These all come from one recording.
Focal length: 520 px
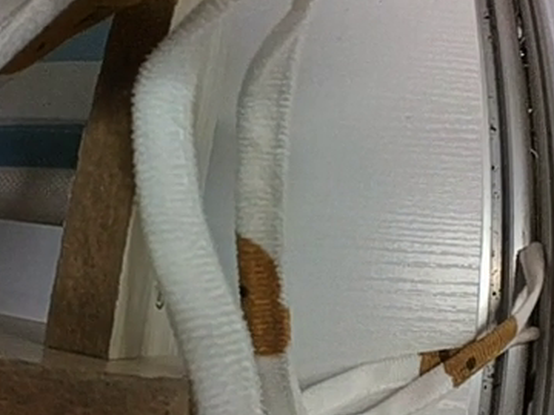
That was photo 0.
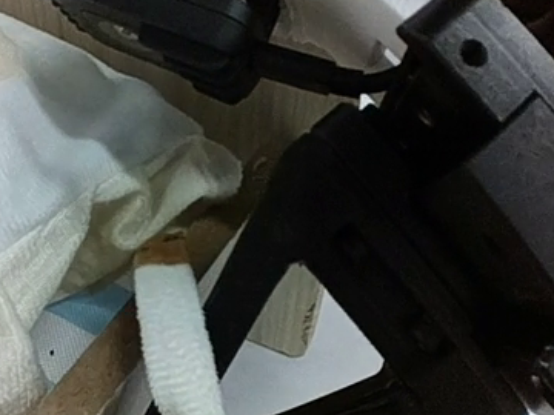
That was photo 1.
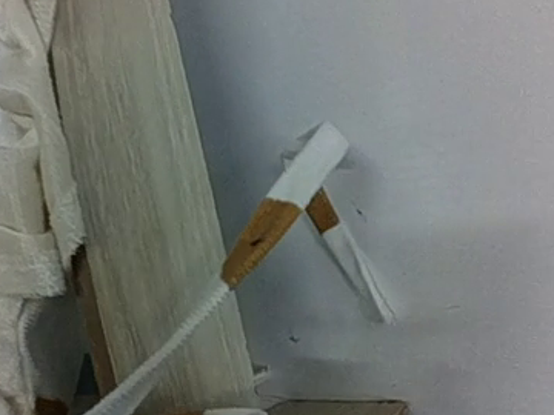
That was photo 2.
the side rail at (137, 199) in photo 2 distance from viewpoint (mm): 149
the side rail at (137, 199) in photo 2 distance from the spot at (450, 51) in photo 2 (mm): 128
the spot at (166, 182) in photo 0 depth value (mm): 81
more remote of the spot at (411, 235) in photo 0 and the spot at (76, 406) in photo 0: spot at (411, 235) in photo 0
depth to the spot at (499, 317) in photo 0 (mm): 190
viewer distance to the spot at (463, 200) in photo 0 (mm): 200
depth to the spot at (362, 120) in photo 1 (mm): 85
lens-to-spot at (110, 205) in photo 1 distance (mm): 131
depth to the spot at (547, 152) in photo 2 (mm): 170
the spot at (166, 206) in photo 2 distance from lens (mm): 156
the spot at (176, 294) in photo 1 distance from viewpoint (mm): 95
